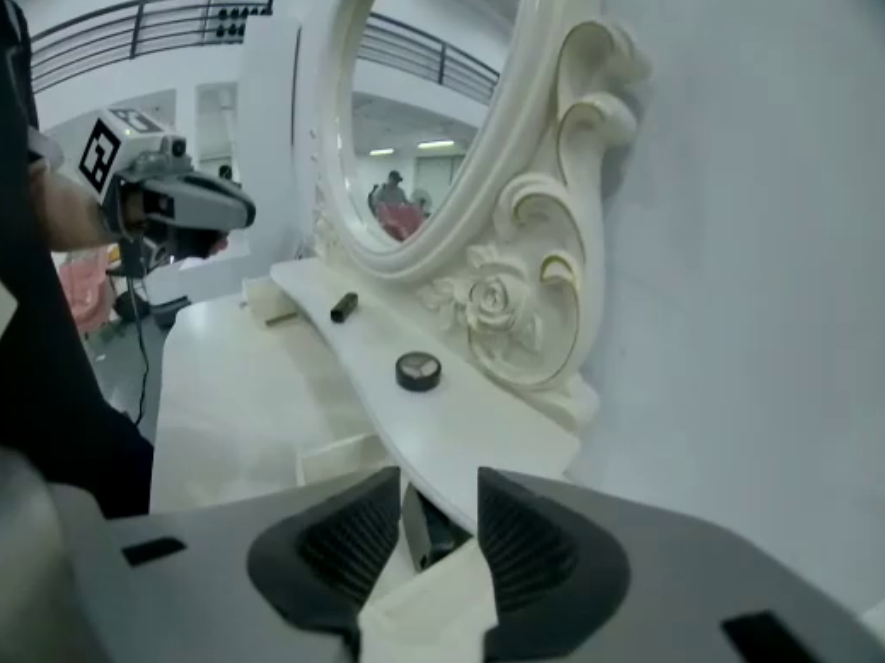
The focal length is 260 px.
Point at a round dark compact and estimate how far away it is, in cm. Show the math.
Pixel: (418, 368)
Edges: (396, 371), (440, 371)
Size in the image = 440 - 396 = 44 px
Physical size ≈ 4.6 cm
Depth = focal length · physical size / size in the image = 260 · 4.6 / 44 = 27.2 cm
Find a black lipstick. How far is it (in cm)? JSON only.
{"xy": [340, 305], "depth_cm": 36.8}
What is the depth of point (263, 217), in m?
0.97
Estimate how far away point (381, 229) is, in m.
0.44
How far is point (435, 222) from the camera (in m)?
0.26
